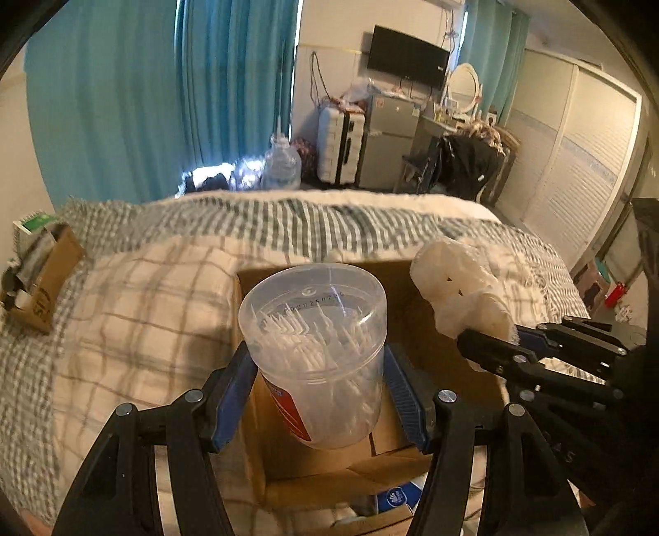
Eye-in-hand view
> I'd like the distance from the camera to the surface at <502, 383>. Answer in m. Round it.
~0.17 meters
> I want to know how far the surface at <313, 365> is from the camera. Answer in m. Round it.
~0.08 meters
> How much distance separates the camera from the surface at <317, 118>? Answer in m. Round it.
~1.82 meters
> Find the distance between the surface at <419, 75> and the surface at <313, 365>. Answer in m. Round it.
~2.45 meters
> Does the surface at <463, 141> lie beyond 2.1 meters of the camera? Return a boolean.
false
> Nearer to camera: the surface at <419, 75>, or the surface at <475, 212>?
the surface at <475, 212>
